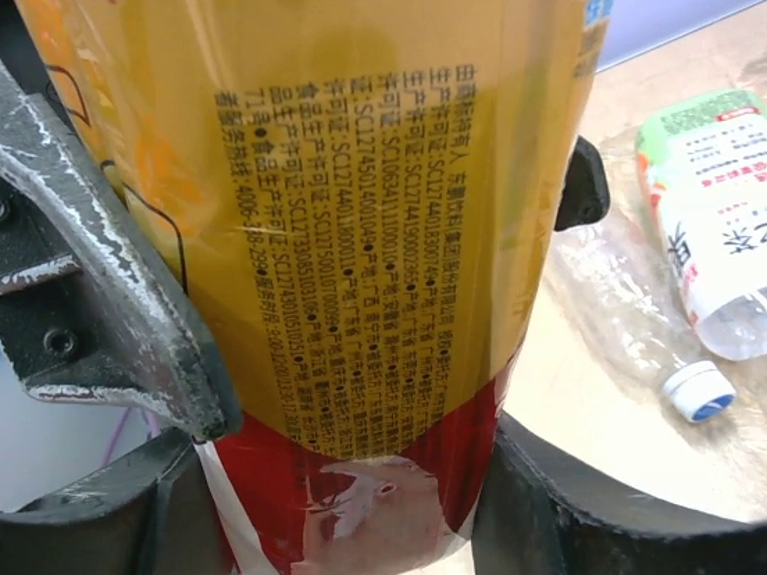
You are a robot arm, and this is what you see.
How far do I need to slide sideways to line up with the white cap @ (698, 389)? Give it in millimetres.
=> Right 190 millimetres.
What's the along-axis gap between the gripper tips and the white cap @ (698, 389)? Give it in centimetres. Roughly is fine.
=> 9 centimetres.
